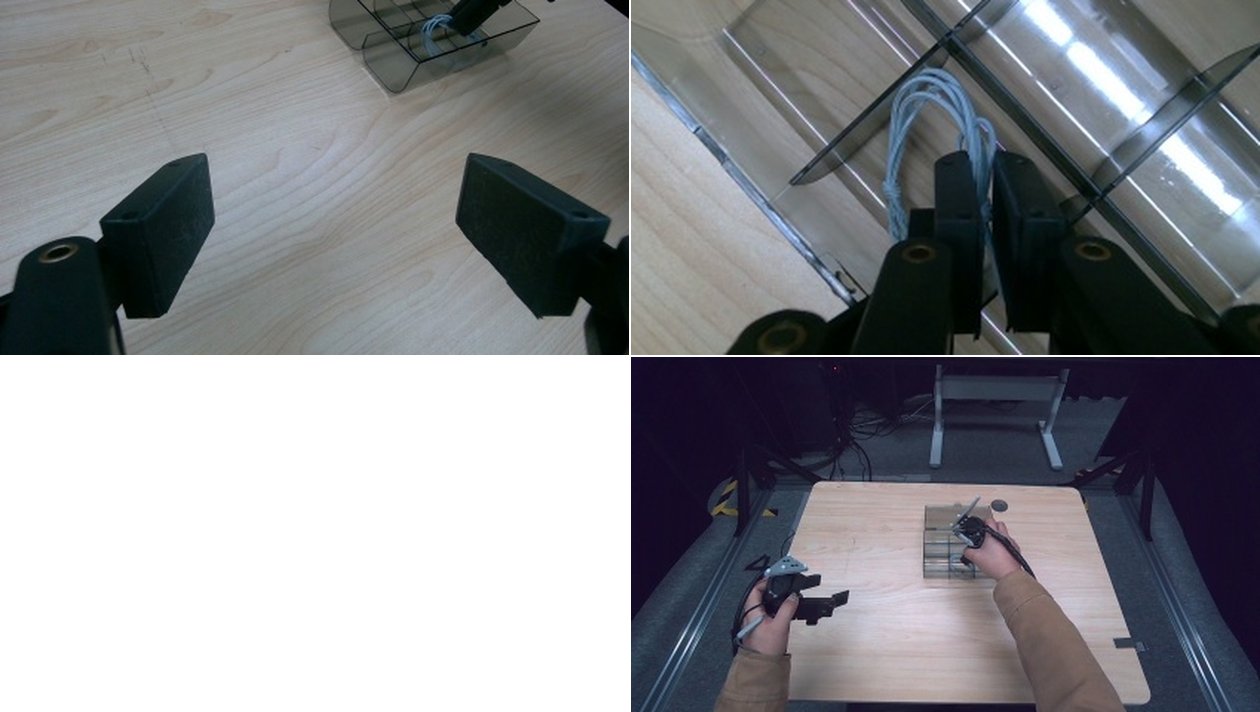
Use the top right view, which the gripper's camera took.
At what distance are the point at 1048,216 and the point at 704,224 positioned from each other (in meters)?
0.12

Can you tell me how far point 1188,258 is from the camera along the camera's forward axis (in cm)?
13.2

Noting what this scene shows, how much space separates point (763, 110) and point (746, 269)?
0.177 feet

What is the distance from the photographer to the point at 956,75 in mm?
132

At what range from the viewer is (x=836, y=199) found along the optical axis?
138 mm

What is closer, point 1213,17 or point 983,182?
point 983,182

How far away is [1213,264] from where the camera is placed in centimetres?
13.2

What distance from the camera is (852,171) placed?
0.14 m

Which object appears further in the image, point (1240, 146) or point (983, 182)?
point (1240, 146)

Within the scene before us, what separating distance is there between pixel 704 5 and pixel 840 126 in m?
0.06

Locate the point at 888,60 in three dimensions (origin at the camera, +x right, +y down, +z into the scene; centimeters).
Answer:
(-1.9, -3.9, 13.5)

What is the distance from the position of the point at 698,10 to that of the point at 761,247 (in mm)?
83

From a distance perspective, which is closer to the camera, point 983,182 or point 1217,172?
point 983,182

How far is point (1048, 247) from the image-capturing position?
0.07 m

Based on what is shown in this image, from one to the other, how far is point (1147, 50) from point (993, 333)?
103 mm

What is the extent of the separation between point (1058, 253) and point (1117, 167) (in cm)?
6.9

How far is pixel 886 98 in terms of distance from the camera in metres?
0.12

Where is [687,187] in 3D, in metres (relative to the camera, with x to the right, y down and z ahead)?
(-0.087, 0.003, 0.140)

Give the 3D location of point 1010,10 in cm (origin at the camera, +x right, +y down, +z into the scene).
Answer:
(2.1, -5.4, 13.1)

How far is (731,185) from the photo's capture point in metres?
0.14

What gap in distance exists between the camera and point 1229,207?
13.1 centimetres
